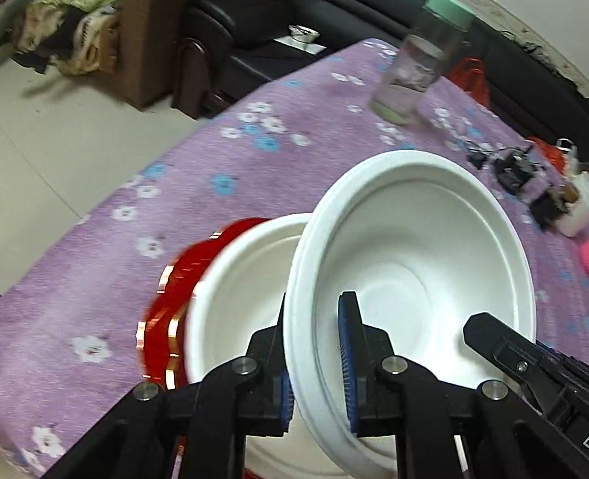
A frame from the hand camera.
Q1. What's the z-distance of the red plate at (x=165, y=326) from the camera? A rough figure will do.
A1. Maybe 7 inches.

Q2. What's the z-distance of the counter at (x=112, y=284) from the camera? A rough figure will do.
A2. Maybe 8 inches.

Q3. What's the z-distance of pixel (x=118, y=60) from the camera? A rough figure will do.
A3. Maybe 44 inches.

Q4. What's the z-distance of pixel (x=192, y=57) from the camera? A rough figure will do.
A4. Maybe 46 inches.

Q5. What's the z-distance of pixel (x=544, y=395) from the camera? A rough figure will do.
A5. Maybe 3 inches.

Q6. What's the z-distance of pixel (x=69, y=92) from the camera? A rough figure will do.
A6. Maybe 48 inches.

Q7. Checking: how far is the counter at (x=112, y=284) from the red plate at (x=165, y=326)? A rough figure will do.
A7. Close to 3 inches.

Q8. How long would a straight line from pixel (x=192, y=57) to pixel (x=544, y=395) be? A rough figure will do.
A8. About 57 inches apart.

